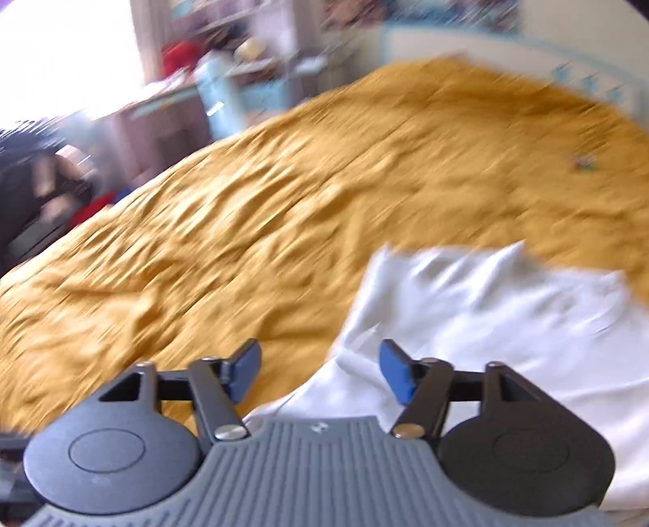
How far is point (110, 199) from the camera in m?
1.717

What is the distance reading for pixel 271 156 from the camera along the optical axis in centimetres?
68.9

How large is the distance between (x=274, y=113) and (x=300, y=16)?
69.4cm

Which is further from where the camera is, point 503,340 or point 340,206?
point 340,206

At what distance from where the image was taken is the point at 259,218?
17.85 inches

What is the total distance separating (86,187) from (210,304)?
1.733 m

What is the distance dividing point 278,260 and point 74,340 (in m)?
0.291

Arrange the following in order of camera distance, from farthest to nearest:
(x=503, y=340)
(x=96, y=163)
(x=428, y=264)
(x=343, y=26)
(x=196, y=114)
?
(x=196, y=114)
(x=96, y=163)
(x=343, y=26)
(x=428, y=264)
(x=503, y=340)

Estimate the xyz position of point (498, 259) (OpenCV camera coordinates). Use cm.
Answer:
(21.1, -1.7, 31.9)

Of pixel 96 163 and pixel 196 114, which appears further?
pixel 196 114

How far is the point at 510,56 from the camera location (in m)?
1.015

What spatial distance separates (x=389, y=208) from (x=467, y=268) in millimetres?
156

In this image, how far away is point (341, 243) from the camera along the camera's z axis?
38.8cm

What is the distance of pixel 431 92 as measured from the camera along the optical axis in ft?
3.377

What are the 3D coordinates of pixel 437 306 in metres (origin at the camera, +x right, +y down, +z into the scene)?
(0.119, 0.034, 0.298)

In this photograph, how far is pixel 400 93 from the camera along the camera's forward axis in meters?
1.062

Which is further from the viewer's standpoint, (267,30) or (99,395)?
(267,30)

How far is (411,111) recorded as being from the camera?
3.127 feet

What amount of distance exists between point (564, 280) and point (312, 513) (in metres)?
0.387

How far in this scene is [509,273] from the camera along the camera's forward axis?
0.300 meters

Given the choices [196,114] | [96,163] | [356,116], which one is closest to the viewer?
[356,116]

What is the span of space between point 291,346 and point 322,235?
172mm

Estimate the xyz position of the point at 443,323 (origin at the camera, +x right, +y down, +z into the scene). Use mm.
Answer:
(120, 49, 281)
